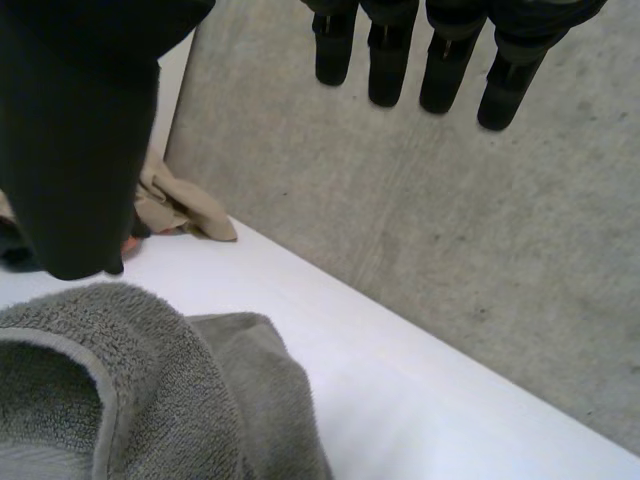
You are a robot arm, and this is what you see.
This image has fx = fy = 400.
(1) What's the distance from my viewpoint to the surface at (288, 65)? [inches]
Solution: 30.5 in
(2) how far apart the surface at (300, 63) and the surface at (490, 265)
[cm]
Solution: 50.7 cm
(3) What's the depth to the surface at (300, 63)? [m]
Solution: 0.759 m
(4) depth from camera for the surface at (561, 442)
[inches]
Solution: 19.6 in
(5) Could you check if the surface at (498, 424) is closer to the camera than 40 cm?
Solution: No
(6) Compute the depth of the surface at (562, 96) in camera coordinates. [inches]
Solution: 21.5 in
